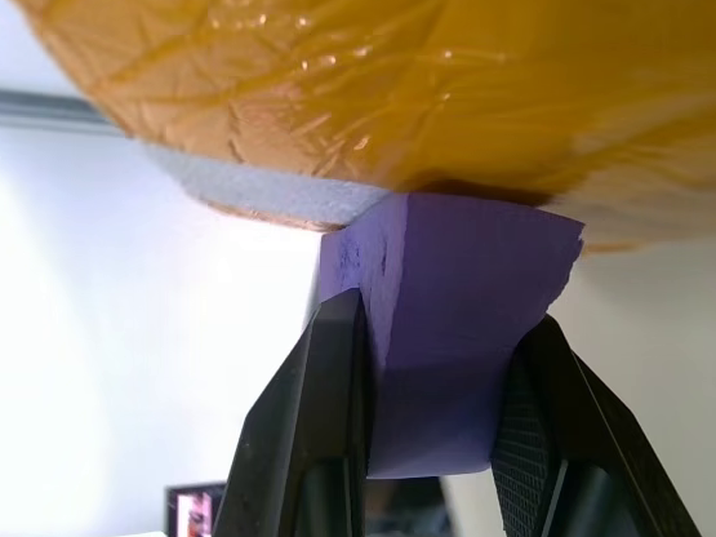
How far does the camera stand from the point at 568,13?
0.130 ft

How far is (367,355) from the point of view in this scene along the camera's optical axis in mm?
76

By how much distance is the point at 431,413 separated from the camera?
0.244ft

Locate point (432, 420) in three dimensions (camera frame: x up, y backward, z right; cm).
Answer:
(-2.2, -7.5, 1.1)

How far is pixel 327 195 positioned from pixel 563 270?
35mm

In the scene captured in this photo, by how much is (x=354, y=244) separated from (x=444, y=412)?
0.032 meters

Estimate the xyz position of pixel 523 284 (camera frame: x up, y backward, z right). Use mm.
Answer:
(-2, -65, 21)

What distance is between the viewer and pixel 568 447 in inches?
2.39

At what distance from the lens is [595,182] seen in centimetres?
6.0

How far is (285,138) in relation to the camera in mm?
61

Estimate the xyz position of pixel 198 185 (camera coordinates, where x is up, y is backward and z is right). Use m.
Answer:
(0.013, -0.078, -0.024)

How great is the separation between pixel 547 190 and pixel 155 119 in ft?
0.160

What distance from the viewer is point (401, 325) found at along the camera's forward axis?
0.065 metres

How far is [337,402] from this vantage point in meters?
0.062

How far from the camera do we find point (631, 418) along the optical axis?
6.5 centimetres
